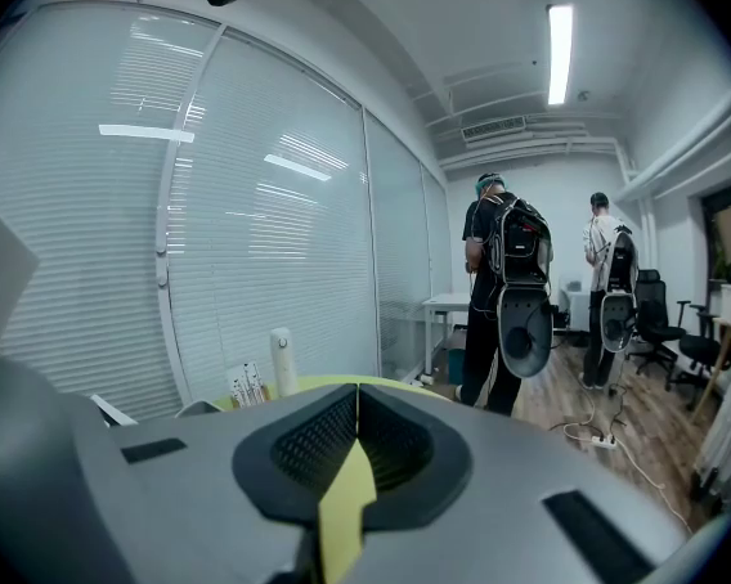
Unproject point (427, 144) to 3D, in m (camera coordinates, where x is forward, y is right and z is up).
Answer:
(2.208, 0.878, 2.022)

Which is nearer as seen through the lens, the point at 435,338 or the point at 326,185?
the point at 326,185

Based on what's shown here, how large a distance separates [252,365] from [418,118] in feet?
10.299

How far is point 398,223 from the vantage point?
4.927ft

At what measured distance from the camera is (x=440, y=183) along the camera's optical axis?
8.390ft

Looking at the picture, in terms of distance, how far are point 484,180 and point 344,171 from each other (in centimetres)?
88.7

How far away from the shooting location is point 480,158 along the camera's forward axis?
88.22 inches

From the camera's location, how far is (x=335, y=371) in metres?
1.005

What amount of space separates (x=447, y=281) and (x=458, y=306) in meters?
1.160

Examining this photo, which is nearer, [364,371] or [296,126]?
[296,126]

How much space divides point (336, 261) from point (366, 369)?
72.3cm

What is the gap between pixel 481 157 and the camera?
2.216 meters

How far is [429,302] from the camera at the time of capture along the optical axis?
5.878 ft

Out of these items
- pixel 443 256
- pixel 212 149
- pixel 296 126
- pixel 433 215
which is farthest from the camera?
pixel 443 256

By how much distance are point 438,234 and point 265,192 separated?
2.175 metres

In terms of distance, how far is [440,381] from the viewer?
5.653 ft

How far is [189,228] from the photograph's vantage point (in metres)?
0.470

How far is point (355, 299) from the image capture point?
111.9cm

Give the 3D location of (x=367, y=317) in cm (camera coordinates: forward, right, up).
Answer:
(120.7, 1.3, -15.8)

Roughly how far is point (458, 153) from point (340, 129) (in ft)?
8.194

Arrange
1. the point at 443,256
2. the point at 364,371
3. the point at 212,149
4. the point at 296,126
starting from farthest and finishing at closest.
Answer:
1. the point at 443,256
2. the point at 364,371
3. the point at 296,126
4. the point at 212,149

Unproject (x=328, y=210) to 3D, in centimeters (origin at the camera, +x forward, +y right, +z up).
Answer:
(94.0, -18.8, 42.4)

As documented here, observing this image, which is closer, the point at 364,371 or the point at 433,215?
the point at 364,371
